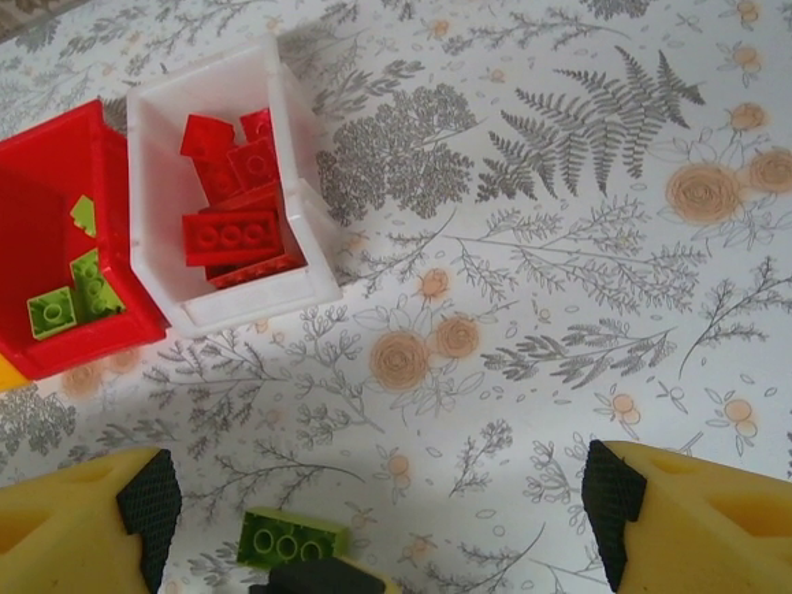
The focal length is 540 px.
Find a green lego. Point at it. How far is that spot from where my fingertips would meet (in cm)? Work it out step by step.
Where the fingertips would meet: at (380, 468), depth ≈ 9.3 cm
Green lego: at (290, 537), depth ≈ 32.0 cm
Ahead = object depth - fingertip depth = 32.0 - 9.3 = 22.7 cm
Right of the fingertips ≈ -5.1 cm
Down from the fingertips ≈ 12.8 cm
Straight-line distance = √(ahead² + right² + down²) = √(22.7² + (-5.1)² + 12.8²) = 26.6 cm
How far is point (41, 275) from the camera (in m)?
0.43
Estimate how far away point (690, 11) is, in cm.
36.1
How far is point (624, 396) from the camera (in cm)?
30.8
